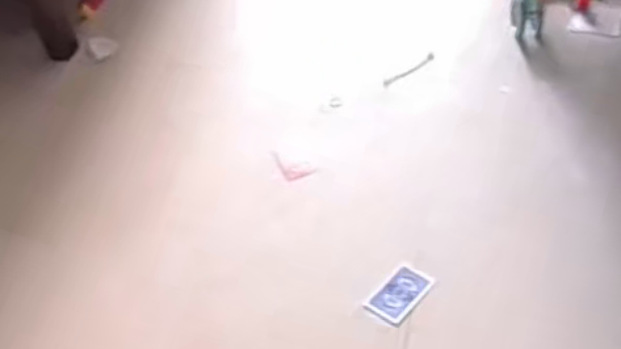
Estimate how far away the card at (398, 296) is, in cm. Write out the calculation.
Opposite edges: (419, 271), (378, 319)
Real size ≈ 8.5 cm
Size in pixels = √((419 - 378)² + (319 - 271)²) = 63 px
Focal length ≈ 800 px
Depth = focal length · real size / size in pixels = 800 · 8.5 / 63 = 107.9 cm
